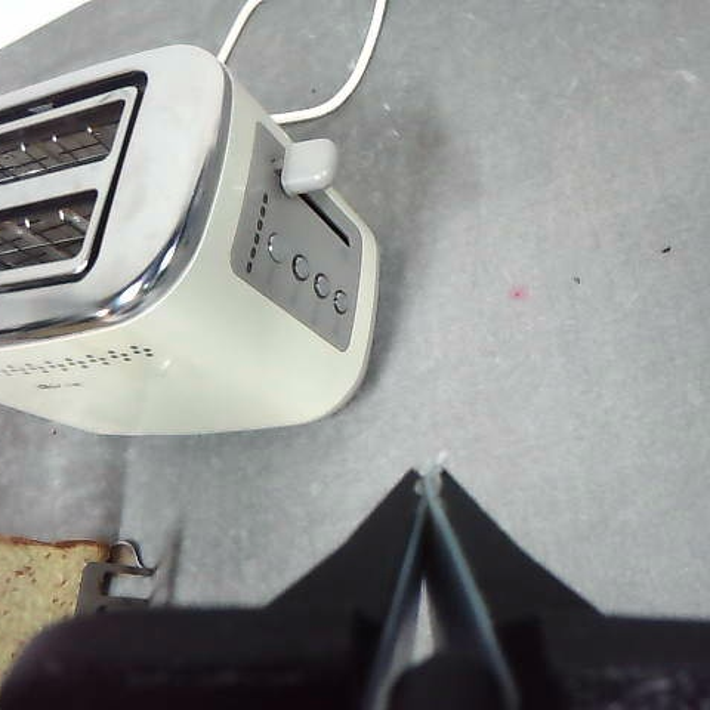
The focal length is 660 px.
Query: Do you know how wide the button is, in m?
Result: Roughly 0.028 m.
